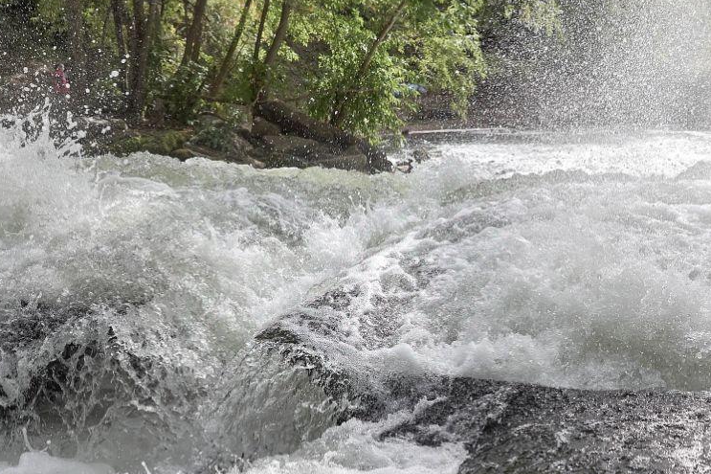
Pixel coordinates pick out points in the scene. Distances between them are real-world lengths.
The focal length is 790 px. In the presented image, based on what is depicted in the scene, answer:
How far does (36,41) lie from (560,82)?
680 inches

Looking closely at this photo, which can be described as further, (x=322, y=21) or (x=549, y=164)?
(x=549, y=164)

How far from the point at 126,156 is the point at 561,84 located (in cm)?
2129

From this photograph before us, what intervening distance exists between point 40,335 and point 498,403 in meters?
2.67

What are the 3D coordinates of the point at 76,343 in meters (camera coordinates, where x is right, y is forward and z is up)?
(-1.60, 4.49, -0.60)

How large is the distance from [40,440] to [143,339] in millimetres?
749

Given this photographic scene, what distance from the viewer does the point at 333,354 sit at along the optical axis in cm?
424

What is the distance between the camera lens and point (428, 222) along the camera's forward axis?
671cm

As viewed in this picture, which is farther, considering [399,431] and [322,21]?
[322,21]

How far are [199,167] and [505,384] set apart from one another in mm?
5372

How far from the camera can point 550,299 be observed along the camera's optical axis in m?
4.58

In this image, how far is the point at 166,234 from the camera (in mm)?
5849

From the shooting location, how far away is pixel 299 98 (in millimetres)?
12968

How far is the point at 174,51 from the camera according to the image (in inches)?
598

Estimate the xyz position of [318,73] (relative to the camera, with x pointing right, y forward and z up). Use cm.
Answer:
(-63, 1315, 277)

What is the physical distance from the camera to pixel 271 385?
13.4 feet

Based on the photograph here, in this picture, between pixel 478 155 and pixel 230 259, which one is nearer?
pixel 230 259

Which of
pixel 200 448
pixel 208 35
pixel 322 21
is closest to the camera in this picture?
pixel 200 448

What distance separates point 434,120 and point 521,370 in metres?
21.0

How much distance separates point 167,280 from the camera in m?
5.16

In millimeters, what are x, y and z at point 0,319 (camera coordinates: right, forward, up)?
(-2177, 4802, -502)

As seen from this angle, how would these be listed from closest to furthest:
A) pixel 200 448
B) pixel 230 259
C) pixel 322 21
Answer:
pixel 200 448, pixel 230 259, pixel 322 21

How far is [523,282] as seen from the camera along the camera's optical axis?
483 centimetres
